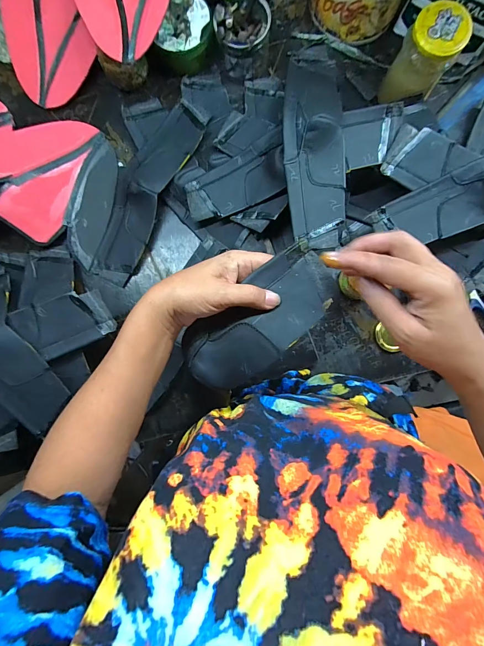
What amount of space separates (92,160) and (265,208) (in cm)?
30.9

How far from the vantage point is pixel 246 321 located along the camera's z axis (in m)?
0.309

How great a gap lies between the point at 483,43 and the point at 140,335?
696 mm

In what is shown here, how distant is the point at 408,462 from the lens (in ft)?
0.681

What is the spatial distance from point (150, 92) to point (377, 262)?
0.538 meters

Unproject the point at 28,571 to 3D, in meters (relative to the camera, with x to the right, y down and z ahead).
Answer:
(-0.142, 0.165, 0.208)

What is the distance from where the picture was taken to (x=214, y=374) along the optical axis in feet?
1.106

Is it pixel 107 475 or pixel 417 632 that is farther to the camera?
pixel 107 475

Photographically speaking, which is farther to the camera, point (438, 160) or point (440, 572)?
point (438, 160)

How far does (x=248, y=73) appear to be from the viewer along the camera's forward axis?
0.524 m

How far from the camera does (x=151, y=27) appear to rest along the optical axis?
44.2 cm

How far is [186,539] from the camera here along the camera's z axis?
0.180m

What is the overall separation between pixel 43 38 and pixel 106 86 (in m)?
0.115

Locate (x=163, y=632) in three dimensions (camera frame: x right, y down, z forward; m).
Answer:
(-0.037, 0.146, 0.148)

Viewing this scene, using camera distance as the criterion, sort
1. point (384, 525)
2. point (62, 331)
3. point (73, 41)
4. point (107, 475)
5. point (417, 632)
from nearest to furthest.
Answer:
point (417, 632) < point (384, 525) < point (107, 475) < point (62, 331) < point (73, 41)

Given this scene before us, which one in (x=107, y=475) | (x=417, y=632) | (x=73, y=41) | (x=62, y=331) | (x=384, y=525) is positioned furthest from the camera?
(x=73, y=41)

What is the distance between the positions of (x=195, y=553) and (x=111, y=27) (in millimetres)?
637

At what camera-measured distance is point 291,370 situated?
505 mm

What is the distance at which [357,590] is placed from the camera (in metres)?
0.159

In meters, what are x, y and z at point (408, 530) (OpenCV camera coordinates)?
(0.093, 0.116, 0.175)

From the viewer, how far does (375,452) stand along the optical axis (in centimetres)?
22.2

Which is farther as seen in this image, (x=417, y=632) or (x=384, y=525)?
(x=384, y=525)

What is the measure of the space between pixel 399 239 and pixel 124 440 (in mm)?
304
